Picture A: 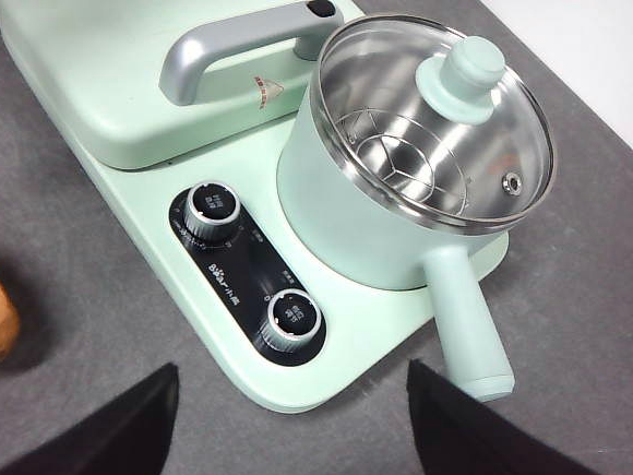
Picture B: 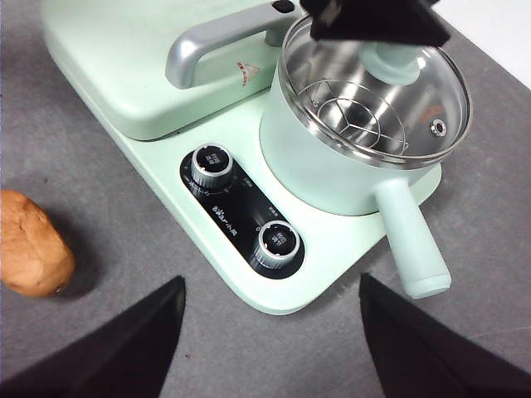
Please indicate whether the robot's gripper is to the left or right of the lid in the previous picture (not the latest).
Left

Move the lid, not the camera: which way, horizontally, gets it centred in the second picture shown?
Left

